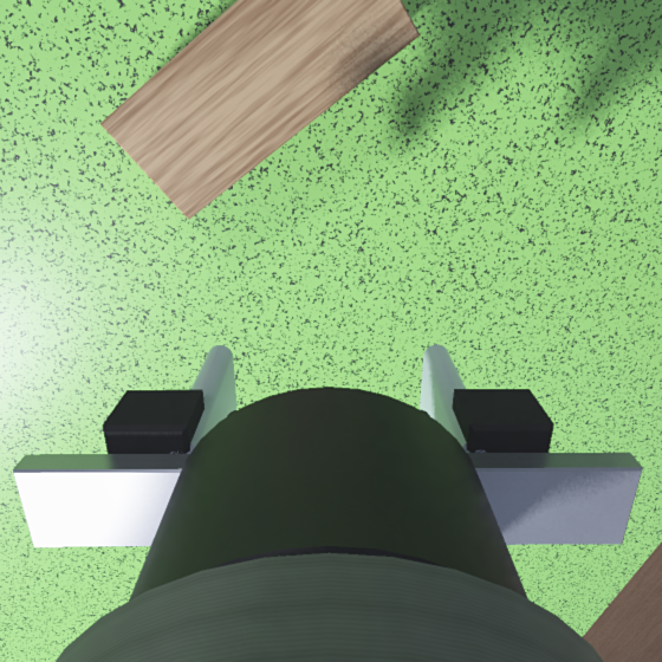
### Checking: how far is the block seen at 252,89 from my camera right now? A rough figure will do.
approx. 17 cm

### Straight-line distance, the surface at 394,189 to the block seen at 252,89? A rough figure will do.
approx. 8 cm

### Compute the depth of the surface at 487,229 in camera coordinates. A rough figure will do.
approx. 24 cm

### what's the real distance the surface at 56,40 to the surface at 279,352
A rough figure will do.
approx. 15 cm

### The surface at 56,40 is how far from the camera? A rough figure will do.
approx. 19 cm

